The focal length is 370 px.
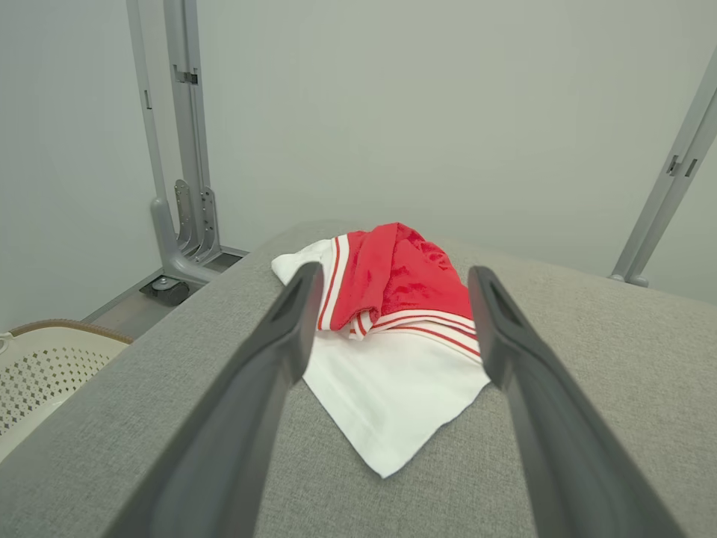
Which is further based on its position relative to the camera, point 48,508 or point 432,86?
point 432,86

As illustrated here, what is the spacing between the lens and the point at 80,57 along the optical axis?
21.12 inches

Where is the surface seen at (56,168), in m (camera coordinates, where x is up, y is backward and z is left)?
(0.150, -0.553, 0.449)

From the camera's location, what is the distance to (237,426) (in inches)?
2.47

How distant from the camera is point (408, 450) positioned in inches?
8.74

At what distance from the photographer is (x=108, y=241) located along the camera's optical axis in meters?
0.68

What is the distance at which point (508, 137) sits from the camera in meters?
0.65

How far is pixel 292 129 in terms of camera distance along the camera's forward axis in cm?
75.3

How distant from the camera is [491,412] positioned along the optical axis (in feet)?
0.83

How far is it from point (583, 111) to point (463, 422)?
60.4 cm

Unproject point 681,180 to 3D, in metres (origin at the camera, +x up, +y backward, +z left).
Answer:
(0.160, -0.604, -0.584)

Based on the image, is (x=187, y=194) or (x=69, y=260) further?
(x=187, y=194)

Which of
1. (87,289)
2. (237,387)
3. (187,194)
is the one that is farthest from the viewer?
(187,194)

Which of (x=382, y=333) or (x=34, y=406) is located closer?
(x=382, y=333)

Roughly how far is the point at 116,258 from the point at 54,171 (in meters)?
0.20

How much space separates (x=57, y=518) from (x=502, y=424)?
26.5cm

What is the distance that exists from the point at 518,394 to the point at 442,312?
0.23 metres

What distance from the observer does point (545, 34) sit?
55.8cm

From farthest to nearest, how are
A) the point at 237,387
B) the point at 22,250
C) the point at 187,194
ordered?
the point at 187,194 > the point at 22,250 > the point at 237,387

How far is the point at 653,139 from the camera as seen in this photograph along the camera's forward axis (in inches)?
22.94

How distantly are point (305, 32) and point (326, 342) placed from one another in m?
0.62

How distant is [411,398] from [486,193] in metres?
0.56

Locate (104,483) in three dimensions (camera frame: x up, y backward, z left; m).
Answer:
(-0.121, -0.212, 0.143)
